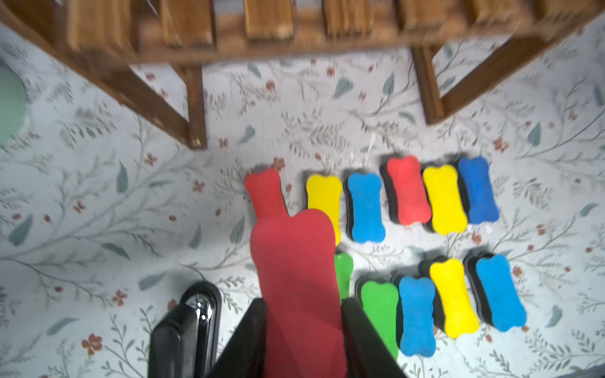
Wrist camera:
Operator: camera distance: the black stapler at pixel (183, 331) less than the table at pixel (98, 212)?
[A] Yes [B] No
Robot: A
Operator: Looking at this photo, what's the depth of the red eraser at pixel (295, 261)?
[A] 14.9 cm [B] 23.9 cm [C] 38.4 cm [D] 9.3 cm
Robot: D
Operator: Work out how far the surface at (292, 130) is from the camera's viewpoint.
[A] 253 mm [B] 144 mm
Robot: A
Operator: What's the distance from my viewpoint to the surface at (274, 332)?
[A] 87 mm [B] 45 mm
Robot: A
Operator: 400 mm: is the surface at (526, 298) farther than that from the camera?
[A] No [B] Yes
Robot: A
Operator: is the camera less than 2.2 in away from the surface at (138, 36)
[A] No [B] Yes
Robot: A
